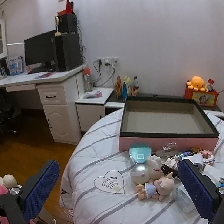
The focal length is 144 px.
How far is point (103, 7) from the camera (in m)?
1.162
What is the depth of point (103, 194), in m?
0.264
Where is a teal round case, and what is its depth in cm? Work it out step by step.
Pixel: (139, 154)
Edge pixels: (128, 153), (150, 153)
Size in the image = 150 − 128 = 22 px
Physical size ≈ 5.2 cm
Depth = focal length × physical size ÷ size in the image = 144 × 5.2 ÷ 22 = 34.0 cm
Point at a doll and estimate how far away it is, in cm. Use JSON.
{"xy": [156, 187], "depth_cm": 25.3}
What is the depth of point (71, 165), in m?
0.349
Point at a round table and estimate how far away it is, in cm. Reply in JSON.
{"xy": [111, 216], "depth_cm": 22.3}
